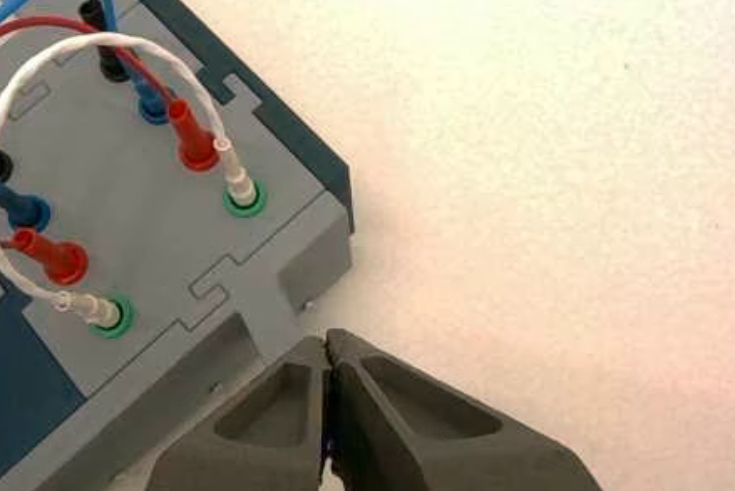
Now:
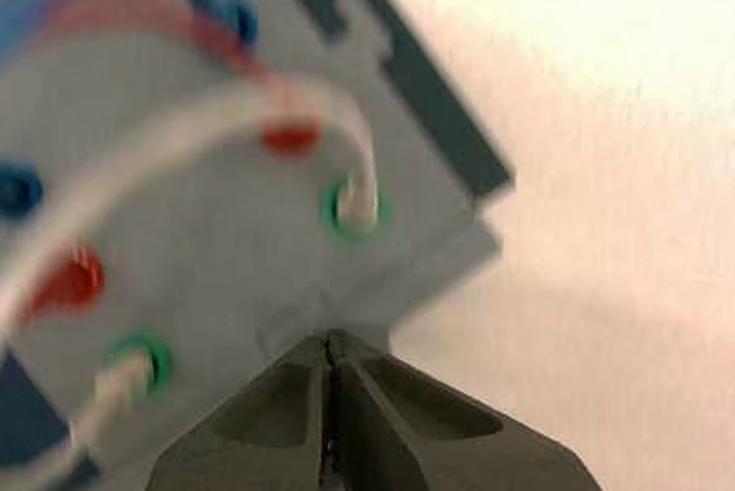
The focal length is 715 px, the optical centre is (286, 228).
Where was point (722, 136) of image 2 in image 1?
[593, 89]
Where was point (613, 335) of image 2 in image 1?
[556, 240]
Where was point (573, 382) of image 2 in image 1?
[534, 281]
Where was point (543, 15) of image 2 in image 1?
[446, 38]
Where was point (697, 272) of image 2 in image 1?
[606, 183]
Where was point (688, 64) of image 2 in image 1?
[555, 49]
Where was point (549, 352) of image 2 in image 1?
[509, 261]
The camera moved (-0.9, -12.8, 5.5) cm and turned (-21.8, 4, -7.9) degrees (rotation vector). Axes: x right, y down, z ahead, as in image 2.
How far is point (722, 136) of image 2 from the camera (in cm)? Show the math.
Same point in image 1: (593, 89)
Lens distortion: small
With the camera's turn undone = (593, 89) rotated by (21.8, -4, 7.9) degrees = (614, -172)
Shift in y = -172 - 136 = -308 px
Pixels from centre = -172 - 228 = -400 px
Depth = (focal length × move down - pixels from centre × move ahead) / shift = (715 × (-12.8) - (-400) × 5.5) / (-308) = (-9152 - (-2200)) / (-308) = -6952 / (-308) = 22.6 cm
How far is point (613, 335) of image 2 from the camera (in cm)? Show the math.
Same point in image 1: (556, 240)
Lens distortion: small
With the camera's turn undone = (556, 240) rotated by (21.8, -4, 7.9) degrees = (529, -4)
Shift in y = -4 - 335 = -339 px
Pixels from centre = -4 - 228 = -232 px
Depth = (focal length × move down - pixels from centre × move ahead) / shift = (715 × (-12.8) - (-232) × 5.5) / (-339) = (-9152 - (-1276)) / (-339) = -7876 / (-339) = 23.2 cm
